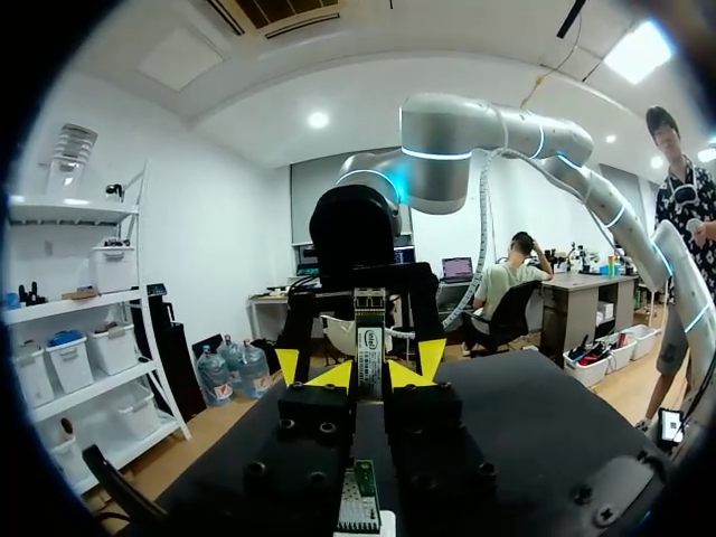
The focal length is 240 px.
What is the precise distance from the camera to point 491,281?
1449 millimetres

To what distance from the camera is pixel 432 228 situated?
294.8cm

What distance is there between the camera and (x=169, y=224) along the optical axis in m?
1.476

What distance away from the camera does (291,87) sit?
1.424 meters

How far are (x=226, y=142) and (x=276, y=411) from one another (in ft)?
9.180

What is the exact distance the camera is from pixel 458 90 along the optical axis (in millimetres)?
1557

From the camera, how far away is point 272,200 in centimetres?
311.1

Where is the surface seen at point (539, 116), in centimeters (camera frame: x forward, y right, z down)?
(26.0, 29.9, -27.4)

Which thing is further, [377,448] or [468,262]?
[468,262]

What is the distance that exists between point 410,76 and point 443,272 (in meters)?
2.117

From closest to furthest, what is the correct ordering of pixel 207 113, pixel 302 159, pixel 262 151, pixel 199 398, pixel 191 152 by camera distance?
1. pixel 199 398
2. pixel 207 113
3. pixel 191 152
4. pixel 262 151
5. pixel 302 159

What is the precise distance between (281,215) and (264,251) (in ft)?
2.271

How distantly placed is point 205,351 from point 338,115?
2.514 metres

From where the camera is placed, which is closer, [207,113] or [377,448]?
[377,448]

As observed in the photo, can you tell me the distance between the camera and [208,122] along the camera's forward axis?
1.526 metres

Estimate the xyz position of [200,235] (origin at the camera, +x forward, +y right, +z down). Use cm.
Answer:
(187.2, -166.1, -37.5)

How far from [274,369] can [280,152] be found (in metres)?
2.637

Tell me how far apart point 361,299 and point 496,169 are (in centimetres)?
339.9

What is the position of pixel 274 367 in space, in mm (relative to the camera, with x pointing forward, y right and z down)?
(2165, -979, 975)

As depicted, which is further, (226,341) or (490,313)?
(226,341)

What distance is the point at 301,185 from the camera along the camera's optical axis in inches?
131.84

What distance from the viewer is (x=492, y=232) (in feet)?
8.998

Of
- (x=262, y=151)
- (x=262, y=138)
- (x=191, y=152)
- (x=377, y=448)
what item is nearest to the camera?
(x=377, y=448)
